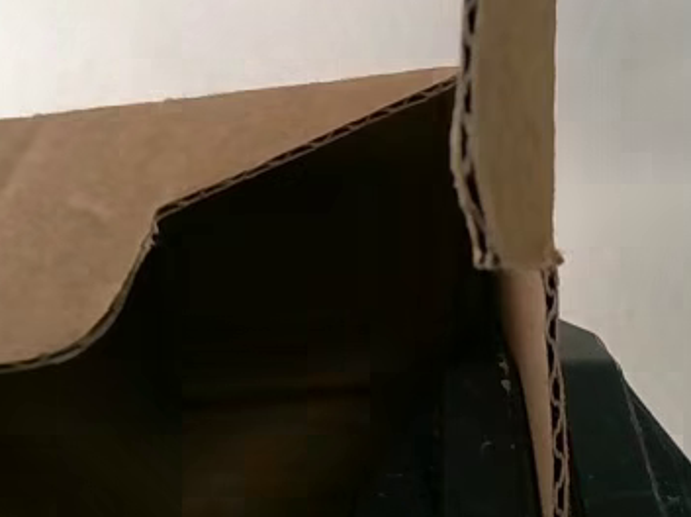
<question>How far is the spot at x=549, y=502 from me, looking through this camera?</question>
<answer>2.4 in</answer>
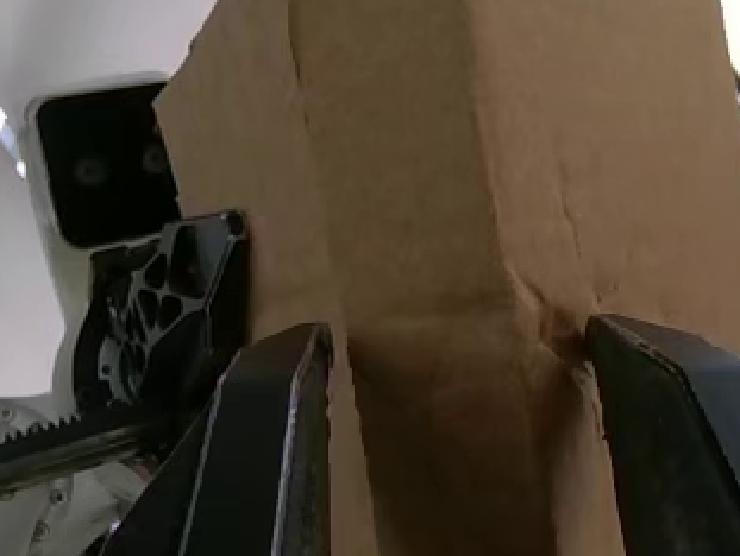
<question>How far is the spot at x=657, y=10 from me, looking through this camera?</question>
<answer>4.9 in</answer>
